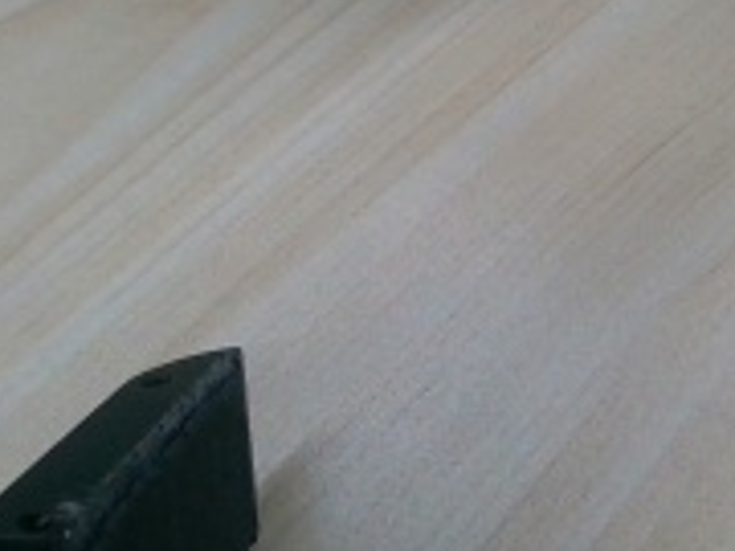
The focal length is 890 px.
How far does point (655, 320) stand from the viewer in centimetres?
11.4

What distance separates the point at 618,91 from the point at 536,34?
18 millimetres

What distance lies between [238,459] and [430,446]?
2.9 centimetres

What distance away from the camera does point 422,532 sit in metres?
0.104

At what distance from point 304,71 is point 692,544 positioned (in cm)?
9.3

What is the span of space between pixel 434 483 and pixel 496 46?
0.241 ft

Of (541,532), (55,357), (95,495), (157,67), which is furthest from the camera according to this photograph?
(157,67)

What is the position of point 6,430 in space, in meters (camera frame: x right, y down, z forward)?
(-0.045, 0.020, 0.119)

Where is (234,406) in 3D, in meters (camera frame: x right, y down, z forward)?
(-0.012, 0.013, 0.087)

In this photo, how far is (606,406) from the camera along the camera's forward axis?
0.355 feet

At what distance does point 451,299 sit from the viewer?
4.73 inches

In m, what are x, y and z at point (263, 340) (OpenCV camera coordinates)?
(-0.013, 0.009, 0.121)

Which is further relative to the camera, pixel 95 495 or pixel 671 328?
pixel 671 328

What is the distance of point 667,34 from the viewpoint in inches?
5.54

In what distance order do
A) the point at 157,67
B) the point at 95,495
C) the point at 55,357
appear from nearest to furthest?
the point at 95,495 → the point at 55,357 → the point at 157,67

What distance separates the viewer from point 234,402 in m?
0.087

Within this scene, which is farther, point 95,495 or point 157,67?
point 157,67

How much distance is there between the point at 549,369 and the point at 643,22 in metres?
0.065

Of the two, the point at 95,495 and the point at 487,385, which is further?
the point at 487,385

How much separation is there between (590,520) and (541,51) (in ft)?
0.253

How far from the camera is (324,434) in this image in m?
0.112

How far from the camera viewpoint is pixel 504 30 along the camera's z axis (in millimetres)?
145

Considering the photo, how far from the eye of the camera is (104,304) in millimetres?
128
